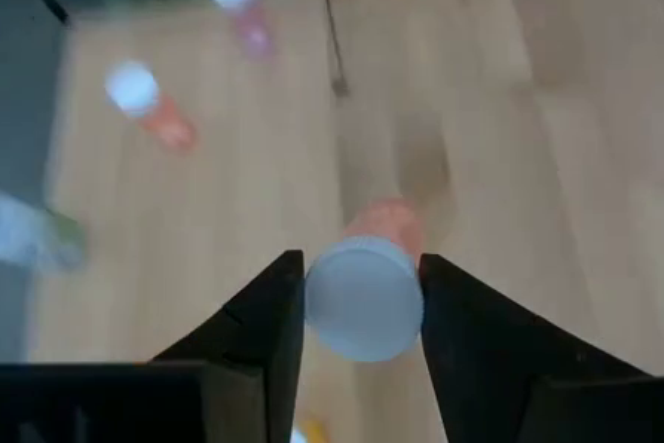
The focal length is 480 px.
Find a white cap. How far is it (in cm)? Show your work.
Position in the image: (364, 290)
Edges: (363, 237), (363, 360)
Span in the image = 360 - 237 = 123 px
Real span ≈ 2.4 cm
Distance = focal length × real span / span in the image = 480 × 2.4 / 123 = 9.4 cm
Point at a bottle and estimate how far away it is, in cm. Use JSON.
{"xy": [132, 89], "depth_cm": 27.7}
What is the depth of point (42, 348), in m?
0.284
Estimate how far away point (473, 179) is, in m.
0.439
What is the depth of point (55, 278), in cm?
29.9
